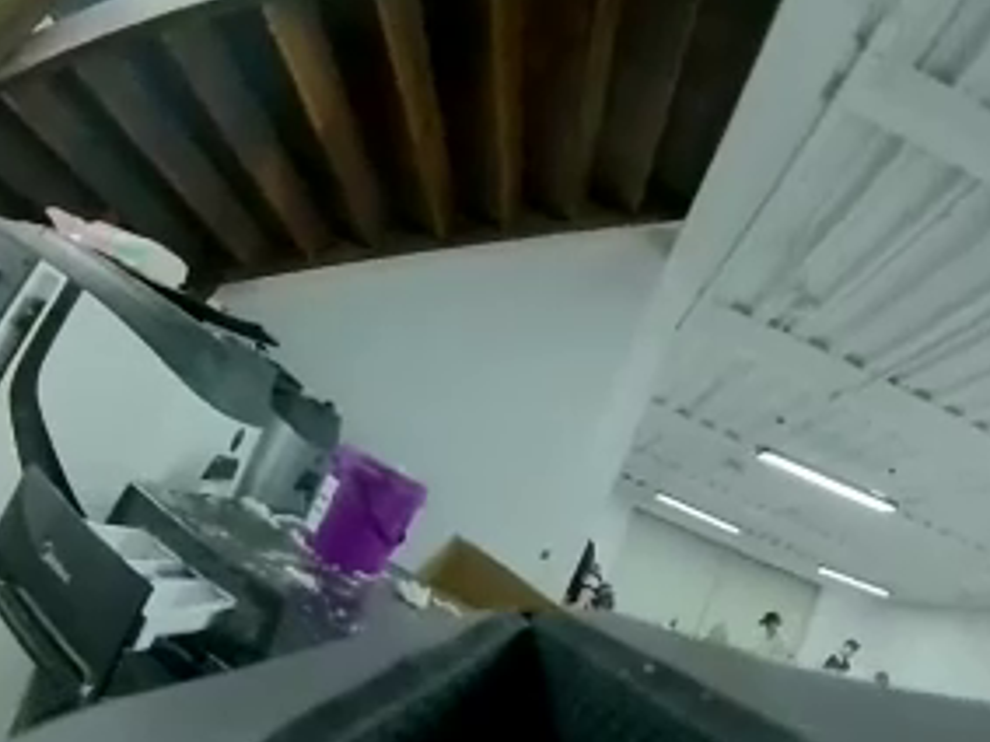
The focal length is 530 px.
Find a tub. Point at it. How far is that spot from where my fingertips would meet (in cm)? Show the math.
Where the fingertips would meet: at (557, 595), depth ~ 11.0 cm
Tub: at (369, 505), depth ~ 73.5 cm
Forward = object depth - fingertip depth = 73.5 - 11.0 = 62.5 cm
Right of the fingertips ~ -22.9 cm
Down from the fingertips ~ 16.9 cm
Total distance = sqrt(forward**2 + right**2 + down**2) = sqrt(62.5**2 + (-22.9)**2 + 16.9**2) = 68.7 cm
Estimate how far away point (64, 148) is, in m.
1.289
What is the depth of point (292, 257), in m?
2.144
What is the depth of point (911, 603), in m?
4.688
